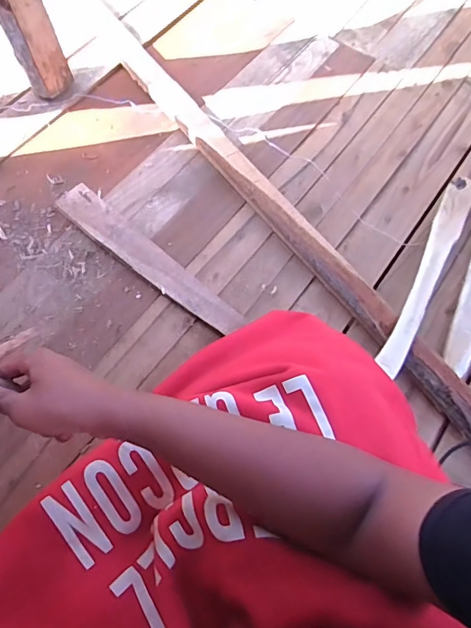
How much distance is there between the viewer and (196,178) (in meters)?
0.838

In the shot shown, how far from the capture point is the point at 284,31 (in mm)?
1028

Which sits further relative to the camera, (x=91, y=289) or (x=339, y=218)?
(x=339, y=218)

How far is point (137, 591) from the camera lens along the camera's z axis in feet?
1.494

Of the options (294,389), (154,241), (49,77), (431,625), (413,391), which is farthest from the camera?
(49,77)

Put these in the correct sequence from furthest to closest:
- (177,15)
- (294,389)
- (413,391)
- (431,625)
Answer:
(177,15)
(413,391)
(294,389)
(431,625)

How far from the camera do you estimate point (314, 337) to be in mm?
575

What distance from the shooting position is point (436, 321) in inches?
28.37

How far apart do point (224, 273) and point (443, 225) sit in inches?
14.67

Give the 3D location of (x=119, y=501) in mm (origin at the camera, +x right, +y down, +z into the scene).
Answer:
(-126, 203, 492)

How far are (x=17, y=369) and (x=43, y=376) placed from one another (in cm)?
4.6

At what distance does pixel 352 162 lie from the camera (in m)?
0.871

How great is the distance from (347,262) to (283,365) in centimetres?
30.0

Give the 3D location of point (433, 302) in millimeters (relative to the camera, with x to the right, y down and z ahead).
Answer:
(304, -17, 733)

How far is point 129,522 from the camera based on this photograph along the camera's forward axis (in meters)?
0.493

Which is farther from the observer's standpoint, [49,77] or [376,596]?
[49,77]

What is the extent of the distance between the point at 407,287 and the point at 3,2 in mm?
782

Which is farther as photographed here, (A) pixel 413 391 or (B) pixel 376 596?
(A) pixel 413 391

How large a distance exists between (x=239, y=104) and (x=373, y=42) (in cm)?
34.2

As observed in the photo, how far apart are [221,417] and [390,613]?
0.207m

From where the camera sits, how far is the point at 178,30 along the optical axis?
3.406 feet

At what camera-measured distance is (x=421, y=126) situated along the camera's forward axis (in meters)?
0.930

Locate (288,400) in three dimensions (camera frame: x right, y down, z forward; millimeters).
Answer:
(56, 93, 496)
